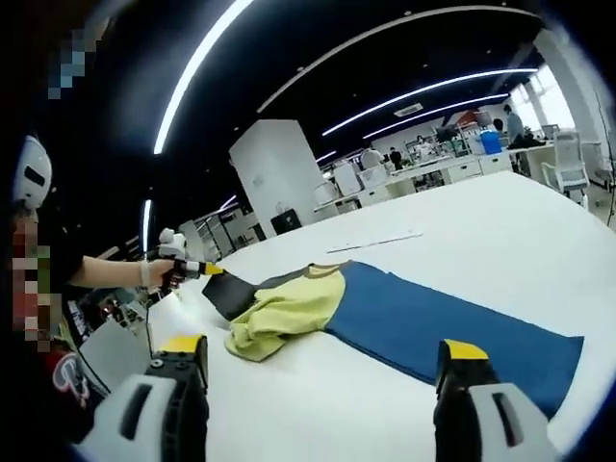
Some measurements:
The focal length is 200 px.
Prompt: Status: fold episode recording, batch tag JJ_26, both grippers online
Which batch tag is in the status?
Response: JJ_26

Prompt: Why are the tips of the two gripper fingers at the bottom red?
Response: They aren't red, the tips are yellow.

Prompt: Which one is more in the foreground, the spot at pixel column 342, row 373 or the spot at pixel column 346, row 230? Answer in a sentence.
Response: The spot at pixel column 342, row 373 sits closer.

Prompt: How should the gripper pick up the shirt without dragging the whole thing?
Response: Pinch a single layer of fabric at a sleeve edge or corner and lift slowly so it doesn't bunch up.

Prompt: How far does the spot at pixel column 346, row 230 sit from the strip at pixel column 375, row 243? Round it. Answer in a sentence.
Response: It's about 27 centimetres.

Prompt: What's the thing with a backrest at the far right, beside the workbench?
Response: A light-coloured office chair

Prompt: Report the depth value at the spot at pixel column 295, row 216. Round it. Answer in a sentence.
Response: It's about 298 centimetres away.

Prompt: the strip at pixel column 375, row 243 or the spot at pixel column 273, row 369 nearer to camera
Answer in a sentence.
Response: The nearer one is the spot at pixel column 273, row 369.

